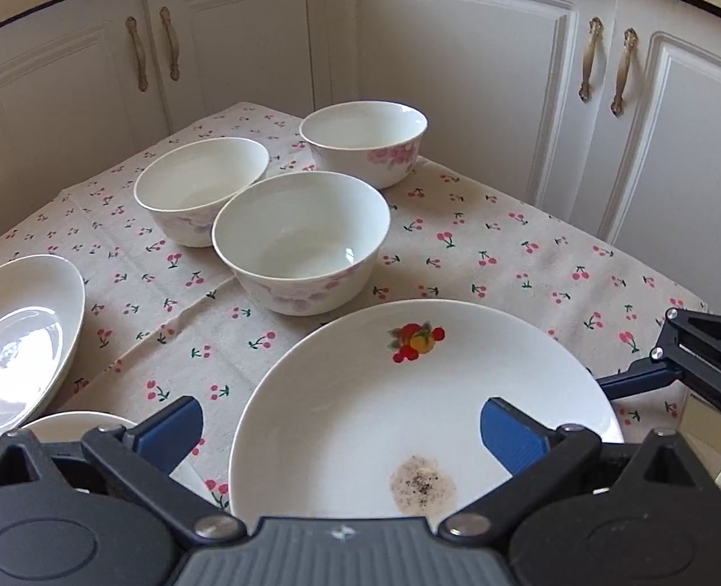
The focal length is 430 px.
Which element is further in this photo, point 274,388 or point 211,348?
point 211,348

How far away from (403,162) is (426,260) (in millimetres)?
90

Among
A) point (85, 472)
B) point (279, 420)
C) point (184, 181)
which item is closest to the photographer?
point (85, 472)

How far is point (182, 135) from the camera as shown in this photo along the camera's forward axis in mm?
475

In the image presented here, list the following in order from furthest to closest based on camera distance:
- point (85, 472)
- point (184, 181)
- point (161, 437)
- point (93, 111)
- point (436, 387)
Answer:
point (93, 111)
point (184, 181)
point (436, 387)
point (161, 437)
point (85, 472)

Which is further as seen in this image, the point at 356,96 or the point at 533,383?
the point at 356,96

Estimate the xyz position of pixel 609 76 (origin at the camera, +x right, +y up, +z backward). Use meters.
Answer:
(0.379, 0.327, -0.505)

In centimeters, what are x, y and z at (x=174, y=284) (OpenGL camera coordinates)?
(-13.7, 0.7, -29.4)

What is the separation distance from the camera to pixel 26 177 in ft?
1.70

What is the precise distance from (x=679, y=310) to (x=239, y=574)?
0.824ft

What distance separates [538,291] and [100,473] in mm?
273

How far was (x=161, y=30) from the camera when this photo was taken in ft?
1.90

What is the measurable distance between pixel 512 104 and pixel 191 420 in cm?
72.7

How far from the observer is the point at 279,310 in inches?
9.89

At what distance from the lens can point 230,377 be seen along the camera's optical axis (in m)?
0.23

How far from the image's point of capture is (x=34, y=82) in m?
0.45

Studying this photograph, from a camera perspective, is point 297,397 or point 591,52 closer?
point 297,397

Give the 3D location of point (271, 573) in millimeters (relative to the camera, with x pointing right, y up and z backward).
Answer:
(-11, -36, -45)

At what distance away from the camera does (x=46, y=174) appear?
21.60 inches

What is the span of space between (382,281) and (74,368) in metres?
0.22

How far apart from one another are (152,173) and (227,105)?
54.8 centimetres

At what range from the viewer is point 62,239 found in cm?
34.1

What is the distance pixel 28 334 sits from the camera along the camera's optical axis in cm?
25.8
